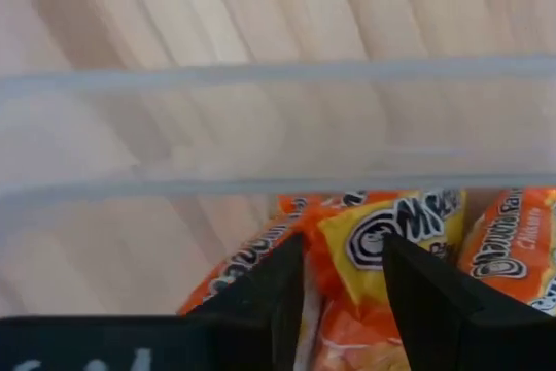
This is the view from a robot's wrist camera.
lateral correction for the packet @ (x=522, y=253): Right: 7 centimetres.
